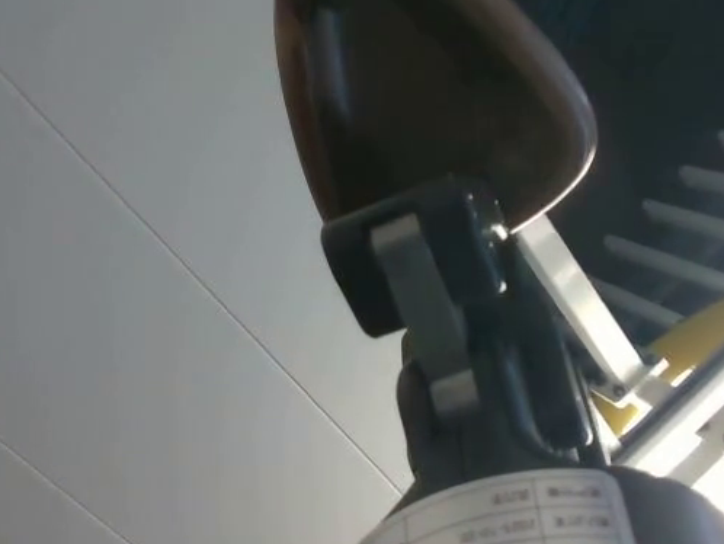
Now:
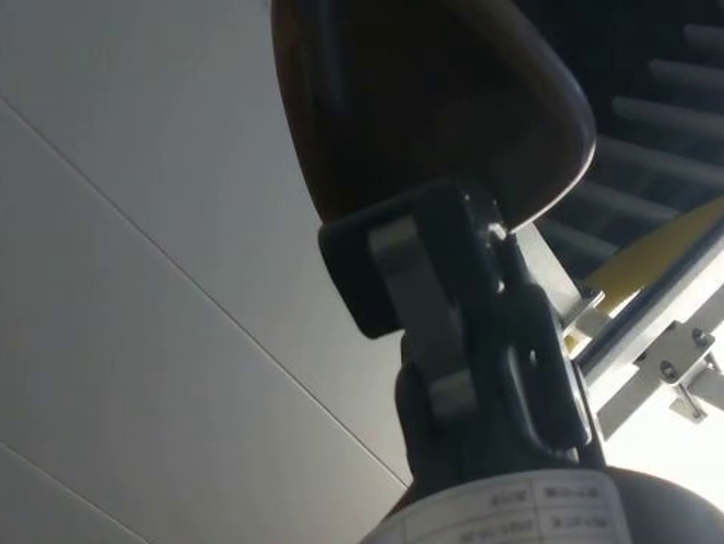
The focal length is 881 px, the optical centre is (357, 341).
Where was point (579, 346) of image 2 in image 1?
[639, 414]
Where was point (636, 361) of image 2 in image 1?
[698, 431]
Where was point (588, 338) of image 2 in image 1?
[648, 406]
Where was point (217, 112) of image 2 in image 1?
[280, 167]
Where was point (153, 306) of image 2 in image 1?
[209, 352]
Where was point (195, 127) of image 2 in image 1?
[259, 180]
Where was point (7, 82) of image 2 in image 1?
[83, 132]
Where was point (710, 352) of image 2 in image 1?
out of view
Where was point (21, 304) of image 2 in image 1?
[82, 346]
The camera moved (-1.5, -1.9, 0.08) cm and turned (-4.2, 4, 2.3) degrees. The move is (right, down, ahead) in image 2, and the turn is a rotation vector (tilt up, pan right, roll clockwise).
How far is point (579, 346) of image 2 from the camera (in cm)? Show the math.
Same point in image 1: (639, 414)
Lens distortion: small
With the camera's turn undone = (639, 414) rotated by (4.2, -4, -2.3) degrees = (573, 339)
Shift in y = 339 - 346 = -7 px, too small to triangulate
Estimated depth ≈ 220.7 cm
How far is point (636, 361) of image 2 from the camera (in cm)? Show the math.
Same point in image 1: (698, 431)
Lens distortion: small
With the camera's turn undone = (698, 431) rotated by (4.2, -4, -2.3) degrees = (630, 353)
Shift in y = 353 - 361 = -8 px, too small to triangulate
Estimated depth ≈ 189.4 cm
